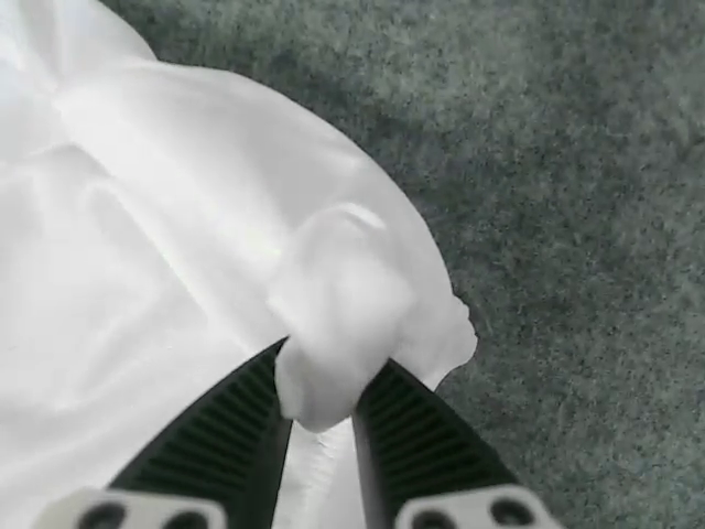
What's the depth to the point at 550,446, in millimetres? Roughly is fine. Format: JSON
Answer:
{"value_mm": 187}
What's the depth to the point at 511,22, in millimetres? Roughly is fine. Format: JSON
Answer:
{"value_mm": 165}
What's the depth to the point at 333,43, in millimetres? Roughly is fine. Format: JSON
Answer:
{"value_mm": 159}
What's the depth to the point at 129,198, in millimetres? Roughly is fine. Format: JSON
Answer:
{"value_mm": 144}
